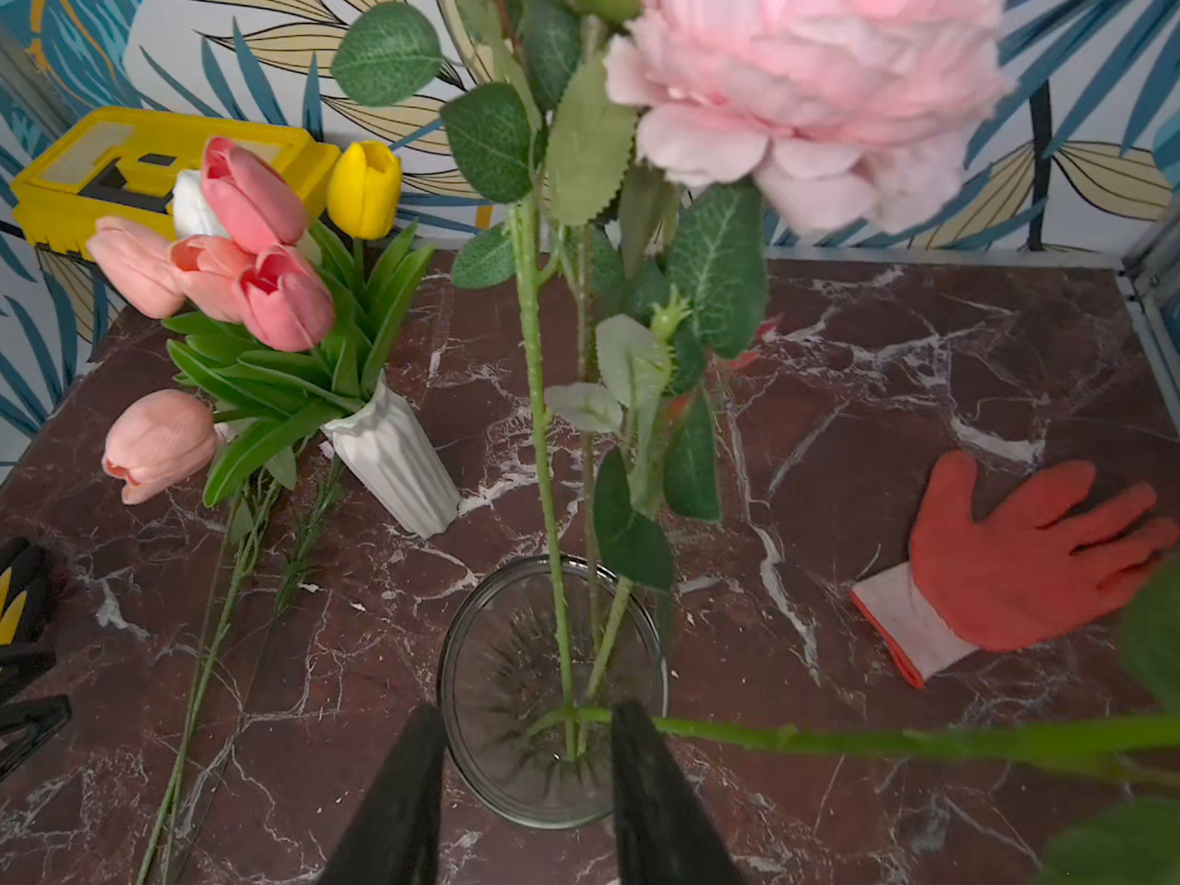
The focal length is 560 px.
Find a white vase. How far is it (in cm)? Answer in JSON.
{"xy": [379, 440], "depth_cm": 38.4}
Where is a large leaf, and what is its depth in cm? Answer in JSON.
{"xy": [1143, 862], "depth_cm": 8.6}
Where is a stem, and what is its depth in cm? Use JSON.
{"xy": [523, 214], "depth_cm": 19.1}
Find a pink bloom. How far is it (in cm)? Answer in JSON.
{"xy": [805, 55], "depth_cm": 9.2}
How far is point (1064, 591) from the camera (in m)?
0.396
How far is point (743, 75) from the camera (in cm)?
9.7
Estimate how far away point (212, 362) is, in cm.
27.3
